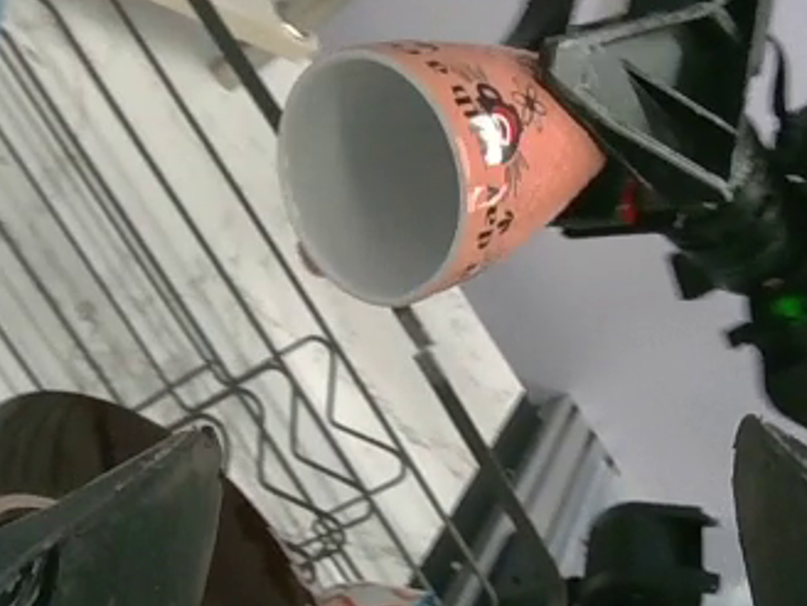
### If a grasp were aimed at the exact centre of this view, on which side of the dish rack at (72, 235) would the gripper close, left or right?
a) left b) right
b

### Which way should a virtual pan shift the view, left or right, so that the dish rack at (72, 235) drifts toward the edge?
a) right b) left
a

